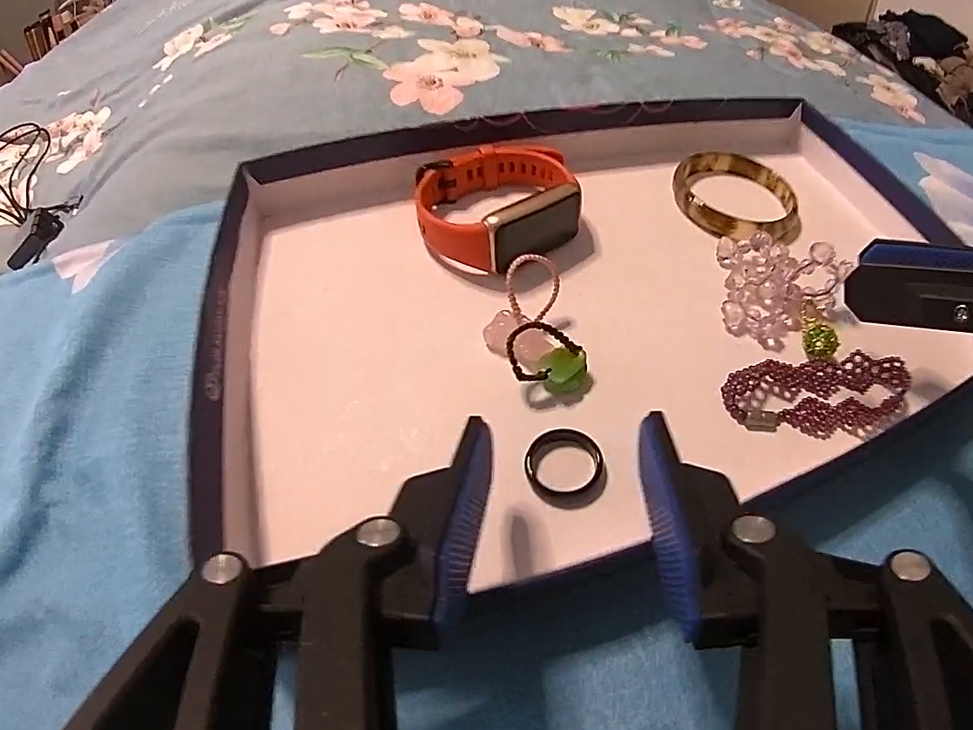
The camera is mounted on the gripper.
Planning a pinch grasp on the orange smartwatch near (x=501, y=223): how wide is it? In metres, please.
About 0.063 metres.

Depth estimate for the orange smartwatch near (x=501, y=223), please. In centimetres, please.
It's about 18.4 centimetres away.

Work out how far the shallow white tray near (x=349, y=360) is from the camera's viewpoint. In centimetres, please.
Roughly 16.9 centimetres from the viewpoint.

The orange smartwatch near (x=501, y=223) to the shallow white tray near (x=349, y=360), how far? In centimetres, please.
About 7.0 centimetres, straight-line.

